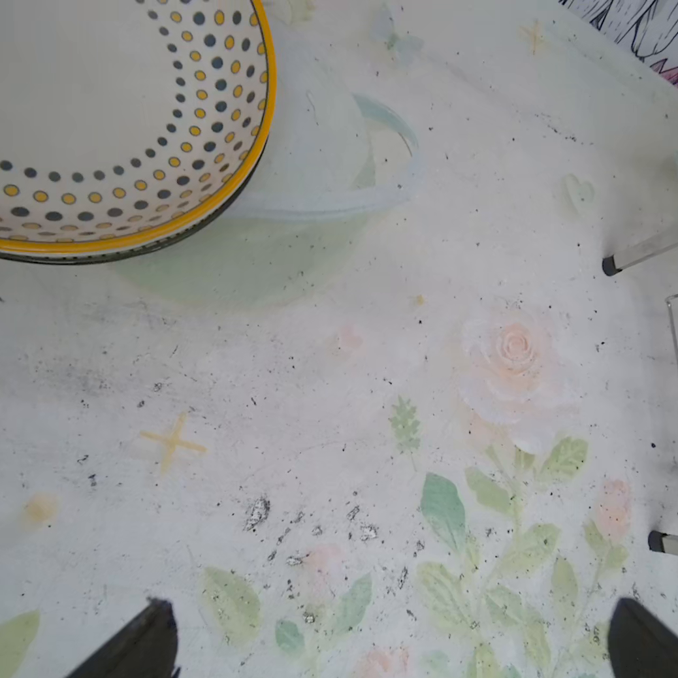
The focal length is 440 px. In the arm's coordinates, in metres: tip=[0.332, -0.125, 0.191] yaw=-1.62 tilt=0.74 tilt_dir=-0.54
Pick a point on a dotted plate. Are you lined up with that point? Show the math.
Dotted plate: at (56, 132)
Spot straight below the gripper: (269, 524)
Gap right in the image: about -0.113 m
Gap up in the image: about 0.181 m
Image right, in the arm's axes = (cos(yaw), sin(yaw)) = (cos(-1.62), sin(-1.62)) = (-0.049, -0.999)
Image up, in the arm's axes = (-sin(yaw), cos(yaw)) = (0.999, -0.049)
Move = gap right * image right + gap up * image up = -0.113 * (-0.049, -0.999) + 0.181 * (0.999, -0.049) = (0.186, 0.104) m
Target = tip + move = (0.332, -0.125) + (0.186, 0.104) = (0.518, -0.021) m
Distance to move = sqrt(0.186^2 + 0.104^2) = 0.213 m
Lined up (within 0.02 m)? 0.213 >= 0.02, so no
